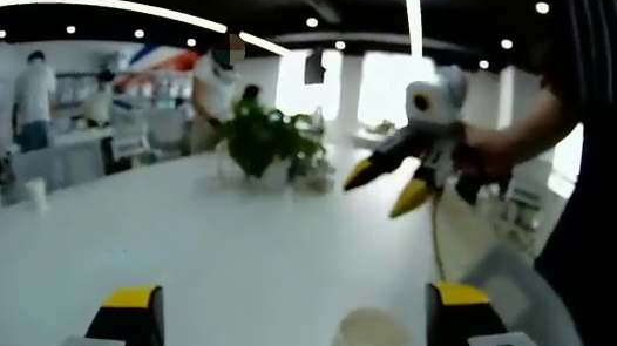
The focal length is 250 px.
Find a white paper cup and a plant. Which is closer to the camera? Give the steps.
White paper cup: at (368, 341), depth ≈ 18.9 cm
Plant: at (260, 136), depth ≈ 76.0 cm
Compare the depths: 18.9 < 76.0
Closer to the camera: white paper cup
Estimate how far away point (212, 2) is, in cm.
329.2
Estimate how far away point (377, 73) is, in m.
4.730
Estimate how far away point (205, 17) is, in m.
3.817
